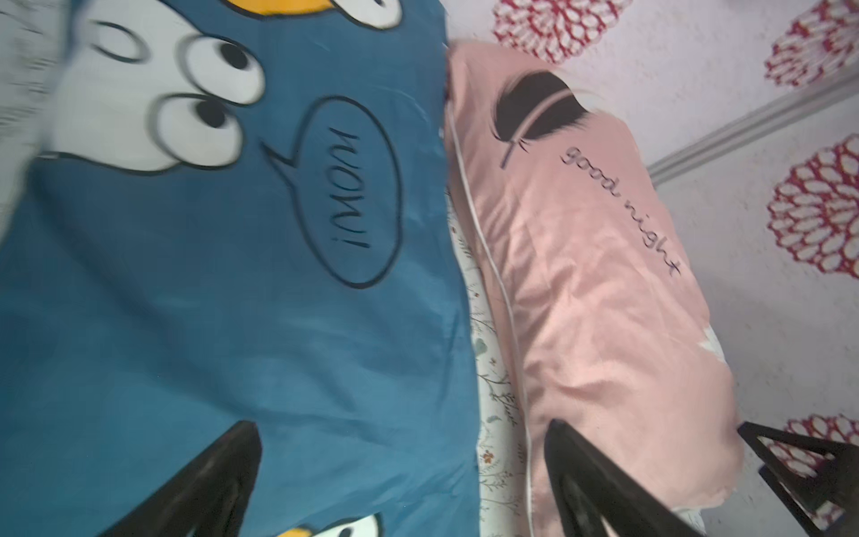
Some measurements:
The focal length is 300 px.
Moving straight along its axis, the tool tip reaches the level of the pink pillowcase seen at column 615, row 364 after 16.4 centimeters.
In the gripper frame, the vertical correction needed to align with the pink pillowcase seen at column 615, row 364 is 13.0 centimeters down.
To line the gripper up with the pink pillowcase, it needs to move 20.3 centimeters to the right.
